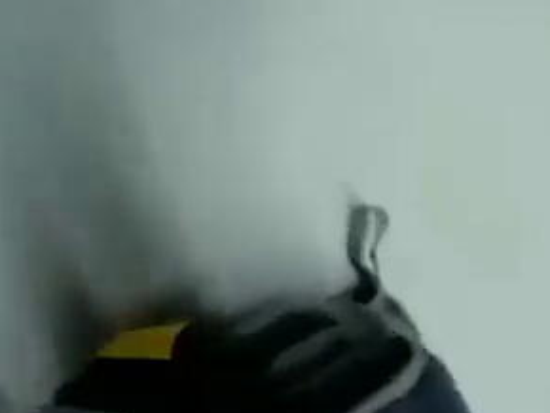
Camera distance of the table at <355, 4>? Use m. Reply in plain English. The range from the camera to the table at <355, 4> is 0.194 meters.
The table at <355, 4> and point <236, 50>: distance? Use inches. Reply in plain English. In the real scene, the table at <355, 4> and point <236, 50> are separated by 2.8 inches, point to point.
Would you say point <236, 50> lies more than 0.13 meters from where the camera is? yep
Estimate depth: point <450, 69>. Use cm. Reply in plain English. The range from the camera to point <450, 69> is 20.0 centimeters.
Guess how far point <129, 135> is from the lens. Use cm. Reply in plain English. Relative to the camera, point <129, 135> sits at a depth of 18.1 centimeters.
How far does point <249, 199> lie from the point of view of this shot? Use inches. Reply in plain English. The z-distance from the camera to point <249, 199> is 7.4 inches.
